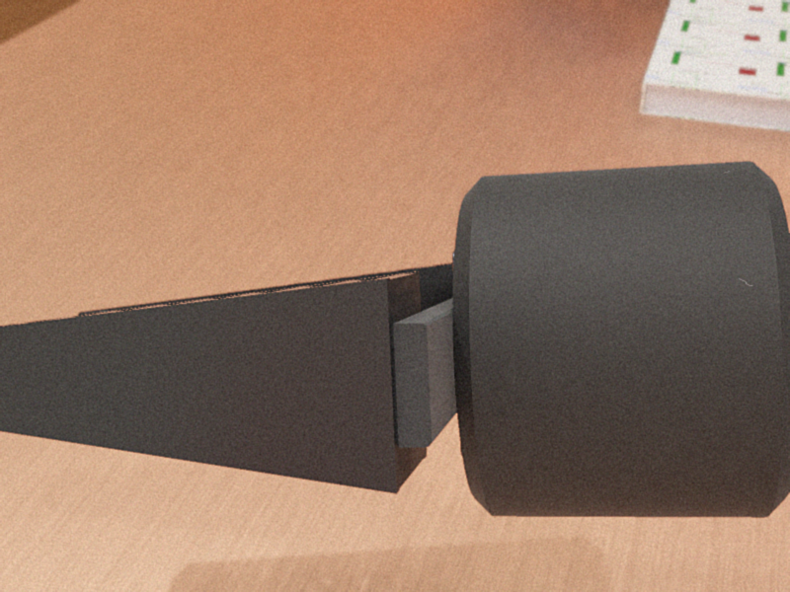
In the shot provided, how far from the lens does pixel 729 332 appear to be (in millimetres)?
193

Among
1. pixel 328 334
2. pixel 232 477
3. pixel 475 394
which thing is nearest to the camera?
pixel 328 334

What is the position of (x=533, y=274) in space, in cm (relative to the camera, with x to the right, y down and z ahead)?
(2.6, -0.4, 20.3)

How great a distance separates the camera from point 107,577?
1.045ft

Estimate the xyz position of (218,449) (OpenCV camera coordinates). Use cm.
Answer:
(-3.2, 2.7, 19.3)

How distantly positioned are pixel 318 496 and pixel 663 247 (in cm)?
18.1

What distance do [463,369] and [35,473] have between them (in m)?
0.207

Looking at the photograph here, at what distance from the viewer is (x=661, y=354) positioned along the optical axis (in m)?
0.195

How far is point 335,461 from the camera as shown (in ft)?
0.600

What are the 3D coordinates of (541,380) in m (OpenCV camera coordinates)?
(0.027, 0.016, 0.200)

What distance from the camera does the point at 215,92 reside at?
63.0cm

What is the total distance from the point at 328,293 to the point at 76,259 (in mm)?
318

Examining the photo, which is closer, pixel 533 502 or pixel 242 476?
pixel 533 502

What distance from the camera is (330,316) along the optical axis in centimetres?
18.1

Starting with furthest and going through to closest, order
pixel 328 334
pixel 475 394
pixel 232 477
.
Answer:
pixel 232 477
pixel 475 394
pixel 328 334

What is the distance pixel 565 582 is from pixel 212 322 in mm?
170

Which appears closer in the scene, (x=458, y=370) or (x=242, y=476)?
(x=458, y=370)

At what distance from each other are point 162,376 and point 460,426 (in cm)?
5.7

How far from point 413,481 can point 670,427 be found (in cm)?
16.6

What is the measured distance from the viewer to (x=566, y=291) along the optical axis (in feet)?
0.657

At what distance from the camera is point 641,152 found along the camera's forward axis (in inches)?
22.12

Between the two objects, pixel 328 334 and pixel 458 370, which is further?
pixel 458 370

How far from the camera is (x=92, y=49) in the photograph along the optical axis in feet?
2.258
